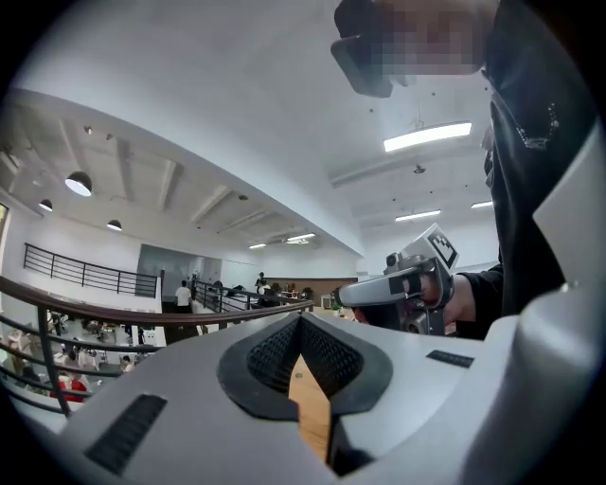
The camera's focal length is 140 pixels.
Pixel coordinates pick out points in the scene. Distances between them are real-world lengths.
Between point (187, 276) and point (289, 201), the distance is 5.75 m.
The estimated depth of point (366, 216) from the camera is 3.84 m.
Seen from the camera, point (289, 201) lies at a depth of 1.56 m.
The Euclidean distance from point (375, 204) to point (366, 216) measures 0.45 m.
